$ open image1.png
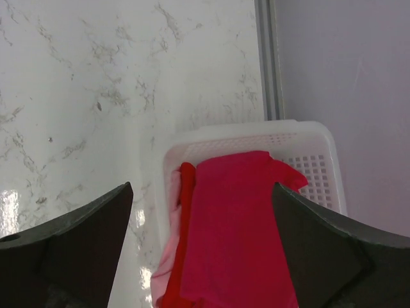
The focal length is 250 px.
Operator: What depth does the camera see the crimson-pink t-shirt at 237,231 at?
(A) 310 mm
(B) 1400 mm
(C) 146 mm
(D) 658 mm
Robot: (A) 310 mm
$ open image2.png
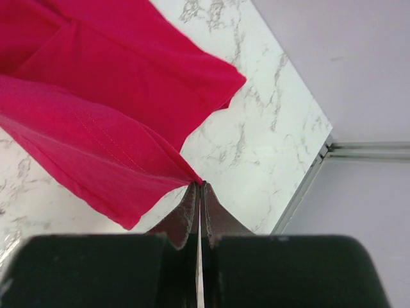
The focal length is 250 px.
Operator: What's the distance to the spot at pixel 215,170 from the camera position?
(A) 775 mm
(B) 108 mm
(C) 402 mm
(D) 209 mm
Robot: (C) 402 mm
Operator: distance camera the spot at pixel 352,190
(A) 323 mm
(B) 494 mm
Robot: (B) 494 mm
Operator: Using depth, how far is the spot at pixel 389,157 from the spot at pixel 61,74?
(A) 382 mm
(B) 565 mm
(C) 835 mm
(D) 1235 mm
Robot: (B) 565 mm
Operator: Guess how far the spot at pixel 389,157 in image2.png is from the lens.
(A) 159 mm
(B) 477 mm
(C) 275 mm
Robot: (B) 477 mm
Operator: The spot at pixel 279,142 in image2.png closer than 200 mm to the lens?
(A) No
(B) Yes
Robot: (A) No
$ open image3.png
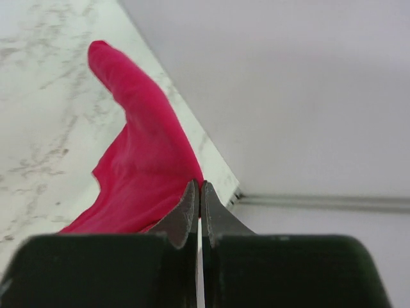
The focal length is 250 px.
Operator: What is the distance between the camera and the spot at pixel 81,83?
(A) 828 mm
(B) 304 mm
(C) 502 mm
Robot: (C) 502 mm
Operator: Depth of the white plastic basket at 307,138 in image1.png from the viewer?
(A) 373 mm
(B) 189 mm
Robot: (A) 373 mm
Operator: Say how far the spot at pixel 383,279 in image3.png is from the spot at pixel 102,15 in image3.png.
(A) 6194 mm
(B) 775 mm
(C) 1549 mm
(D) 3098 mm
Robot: (B) 775 mm
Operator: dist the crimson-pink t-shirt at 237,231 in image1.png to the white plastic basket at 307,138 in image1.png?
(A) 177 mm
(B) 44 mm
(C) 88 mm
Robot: (A) 177 mm
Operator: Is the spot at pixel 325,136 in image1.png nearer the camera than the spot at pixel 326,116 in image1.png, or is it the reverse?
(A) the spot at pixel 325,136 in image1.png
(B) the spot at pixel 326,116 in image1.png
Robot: (A) the spot at pixel 325,136 in image1.png
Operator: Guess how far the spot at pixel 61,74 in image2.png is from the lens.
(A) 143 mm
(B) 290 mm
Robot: (B) 290 mm
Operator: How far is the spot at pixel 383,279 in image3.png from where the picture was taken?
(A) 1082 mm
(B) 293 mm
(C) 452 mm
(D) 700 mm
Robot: (C) 452 mm
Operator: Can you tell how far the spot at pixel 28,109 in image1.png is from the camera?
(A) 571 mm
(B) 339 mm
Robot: (B) 339 mm
